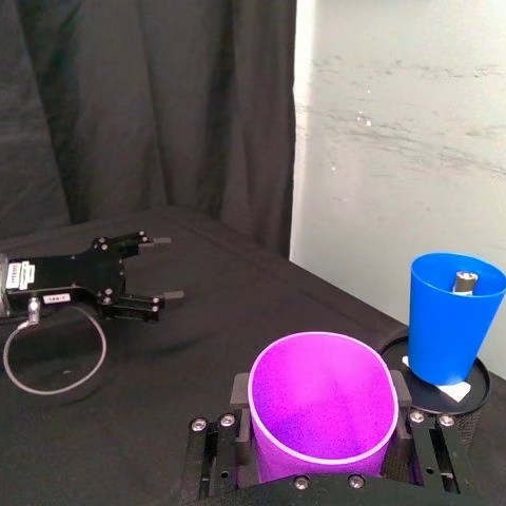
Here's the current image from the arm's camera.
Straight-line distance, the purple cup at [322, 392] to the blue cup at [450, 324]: 13.5 cm.
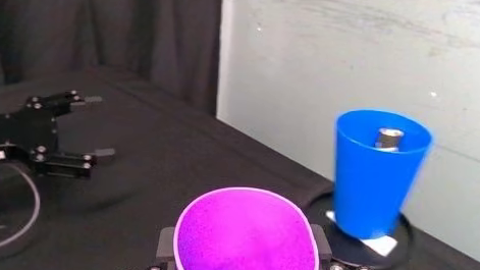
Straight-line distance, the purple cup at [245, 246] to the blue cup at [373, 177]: 13.4 cm.
